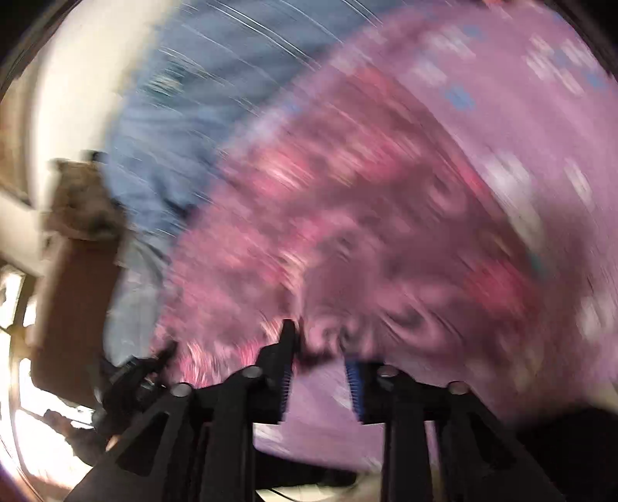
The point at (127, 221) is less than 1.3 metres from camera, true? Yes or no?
yes
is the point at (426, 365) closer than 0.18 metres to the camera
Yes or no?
yes
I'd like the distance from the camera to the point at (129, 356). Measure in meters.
around 0.439 metres
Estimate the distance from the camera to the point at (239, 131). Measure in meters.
around 0.431 metres
